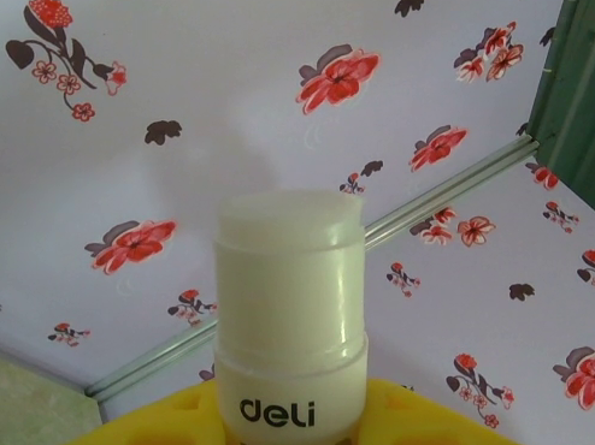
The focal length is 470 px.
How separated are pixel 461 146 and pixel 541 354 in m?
0.378

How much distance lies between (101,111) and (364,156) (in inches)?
15.98

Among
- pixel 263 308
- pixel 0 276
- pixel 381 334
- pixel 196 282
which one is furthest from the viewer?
pixel 381 334

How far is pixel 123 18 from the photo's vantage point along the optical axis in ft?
1.384

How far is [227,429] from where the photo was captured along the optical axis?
7.3cm

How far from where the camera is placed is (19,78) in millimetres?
410

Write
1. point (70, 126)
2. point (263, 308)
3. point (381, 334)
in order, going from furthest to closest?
point (381, 334), point (70, 126), point (263, 308)

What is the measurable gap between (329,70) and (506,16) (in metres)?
0.296

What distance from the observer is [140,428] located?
0.070 meters

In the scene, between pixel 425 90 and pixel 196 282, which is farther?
pixel 196 282

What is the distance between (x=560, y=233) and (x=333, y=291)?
921 mm

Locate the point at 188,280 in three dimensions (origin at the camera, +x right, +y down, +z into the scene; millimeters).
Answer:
(-172, 92, 742)

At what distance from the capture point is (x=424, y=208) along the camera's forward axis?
0.910 m

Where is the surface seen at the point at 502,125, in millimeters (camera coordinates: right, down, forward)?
(383, -180, 890)

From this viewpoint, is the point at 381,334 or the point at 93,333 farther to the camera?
the point at 381,334

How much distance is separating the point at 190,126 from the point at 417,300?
0.508m

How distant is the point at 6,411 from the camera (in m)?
0.545

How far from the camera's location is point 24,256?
1.795 ft

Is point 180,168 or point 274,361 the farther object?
point 180,168

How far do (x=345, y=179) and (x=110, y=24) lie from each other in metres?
0.432

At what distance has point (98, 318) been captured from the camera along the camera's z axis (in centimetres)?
69.3

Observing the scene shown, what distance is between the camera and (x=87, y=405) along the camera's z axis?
0.742m

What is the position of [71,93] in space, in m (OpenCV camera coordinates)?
(-0.214, -0.123, 0.444)
